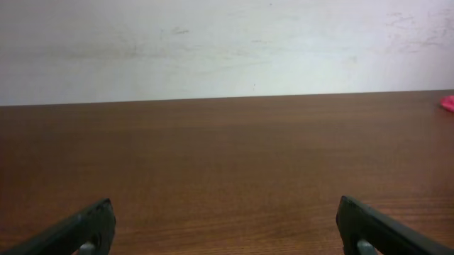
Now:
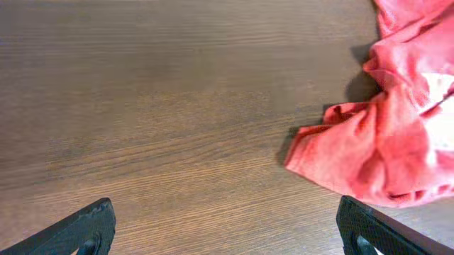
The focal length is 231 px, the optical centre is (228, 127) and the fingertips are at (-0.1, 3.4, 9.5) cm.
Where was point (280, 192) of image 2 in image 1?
out of view
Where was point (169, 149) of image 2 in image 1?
[234, 225]
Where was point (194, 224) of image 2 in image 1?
out of view
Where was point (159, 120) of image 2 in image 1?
[225, 200]
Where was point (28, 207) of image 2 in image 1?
out of view
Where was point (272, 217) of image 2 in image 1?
out of view
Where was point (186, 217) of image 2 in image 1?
out of view
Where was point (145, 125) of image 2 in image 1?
[212, 204]
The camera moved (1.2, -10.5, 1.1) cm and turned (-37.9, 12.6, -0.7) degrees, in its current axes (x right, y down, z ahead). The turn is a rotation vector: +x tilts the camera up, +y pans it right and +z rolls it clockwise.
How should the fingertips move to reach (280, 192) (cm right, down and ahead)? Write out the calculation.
Match in image 1: out of view, so can't triangulate
Depth by eye ≈ 28.3 cm
Right of the camera = (x - centre x) · depth / focal length = (280 - 228) · 28.3 / 231 = 6.4 cm
Down from the camera = (y - centre y) · depth / focal length = (192 - 127) · 28.3 / 231 = 8.0 cm
From the fingertips = (right, down, depth) - fingertips = (6.4, 8.0, 28.3) - (-0.1, 3.4, 9.5) = (6.5, 4.6, 18.8) cm
Between the fingers? no
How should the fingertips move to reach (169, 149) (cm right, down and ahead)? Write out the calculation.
Match in image 1: (234, 225)
Lens distortion: small
Without the rotation = (234, 225) rotated by (37.9, -12.6, 0.7) degrees = (181, 65)
Parallax in y = 65 - 149 = -84 px
Pixels from centre = 65 - 127 = -62 px
Depth = (focal length · move down - pixels from centre · move ahead) / parallax = (231 · (-10.5) - (-62) · 1.1) / (-84) = (-2425.5 - (-68.2)) / (-84) = -2357.3 / (-84) = 28.1 cm
Right of the camera = (x - centre x) · depth / focal length = (169 - 228) · 28.1 / 231 = -7.2 cm
Down from the camera = (y - centre y) · depth / focal length = (149 - 127) · 28.1 / 231 = 2.7 cm
From the fingertips = (right, down, depth) - fingertips = (-7.2, 2.7, 28.1) - (-0.1, 3.4, 9.5) = (-7.1, -0.7, 18.6) cm
Between the fingers? no
